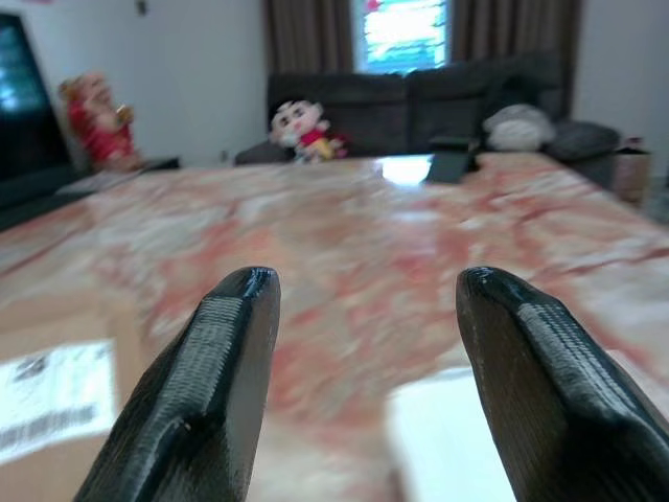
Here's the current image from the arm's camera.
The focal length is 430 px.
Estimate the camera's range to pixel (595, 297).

33.1 cm.

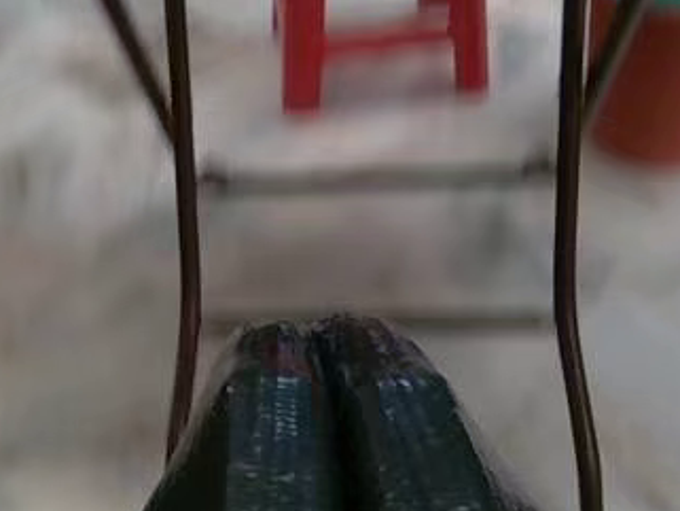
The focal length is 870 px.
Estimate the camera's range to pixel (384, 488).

6.4 cm.

